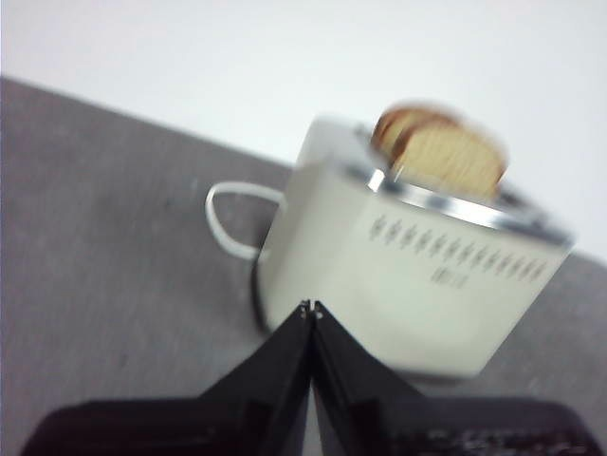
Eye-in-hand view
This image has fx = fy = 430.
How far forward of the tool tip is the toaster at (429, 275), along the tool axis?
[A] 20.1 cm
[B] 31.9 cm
A
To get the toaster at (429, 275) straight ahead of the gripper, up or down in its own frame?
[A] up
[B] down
B
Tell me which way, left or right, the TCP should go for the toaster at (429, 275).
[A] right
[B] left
A
